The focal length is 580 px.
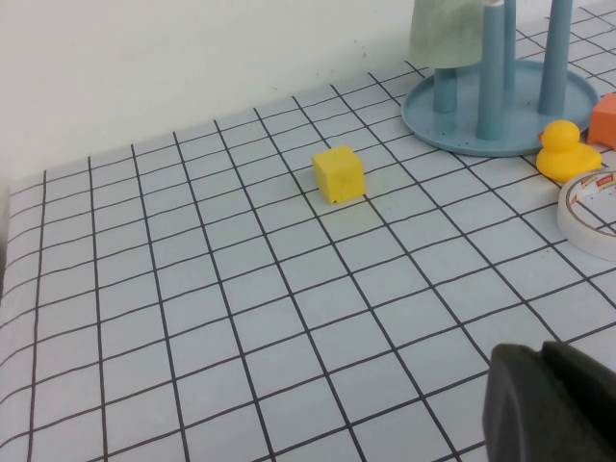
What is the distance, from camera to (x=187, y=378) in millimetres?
403

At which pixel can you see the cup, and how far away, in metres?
[445,33], 0.558 metres

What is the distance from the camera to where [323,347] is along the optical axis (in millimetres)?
408

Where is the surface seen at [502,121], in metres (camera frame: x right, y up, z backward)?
(0.191, 0.112, -0.577)

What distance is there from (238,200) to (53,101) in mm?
244

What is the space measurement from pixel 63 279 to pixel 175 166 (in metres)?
0.18

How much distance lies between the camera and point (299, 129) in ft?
2.17

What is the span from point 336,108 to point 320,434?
1.413 feet

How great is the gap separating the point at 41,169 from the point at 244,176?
248mm

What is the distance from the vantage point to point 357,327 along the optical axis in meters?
0.42

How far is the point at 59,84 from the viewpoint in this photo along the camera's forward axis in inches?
24.67

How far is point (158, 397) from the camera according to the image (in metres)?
0.40

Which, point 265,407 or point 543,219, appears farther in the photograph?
point 543,219

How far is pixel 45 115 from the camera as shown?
2.099 ft

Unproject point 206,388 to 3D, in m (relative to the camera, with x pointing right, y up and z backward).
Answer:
(-0.069, -0.103, -0.394)

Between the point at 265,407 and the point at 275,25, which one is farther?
the point at 275,25

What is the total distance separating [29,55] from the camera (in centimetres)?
60.0

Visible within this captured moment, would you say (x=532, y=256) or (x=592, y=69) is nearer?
(x=532, y=256)
